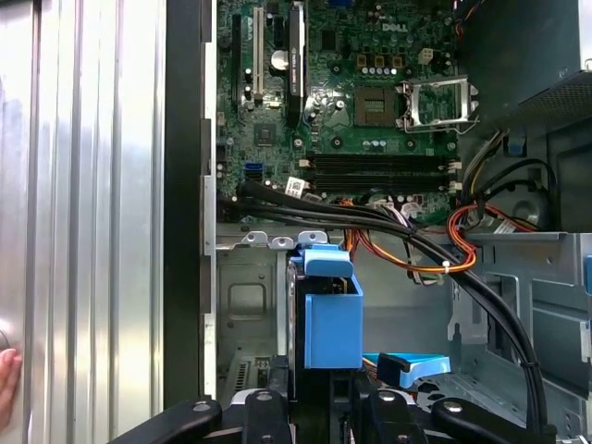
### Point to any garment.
The camera can't see the garment from here.

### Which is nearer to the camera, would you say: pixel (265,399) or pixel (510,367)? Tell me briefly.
Pixel (265,399), by the look of it.

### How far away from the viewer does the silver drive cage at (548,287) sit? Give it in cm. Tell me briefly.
About 25.3 cm from the camera.

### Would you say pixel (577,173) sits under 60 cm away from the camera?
Yes.

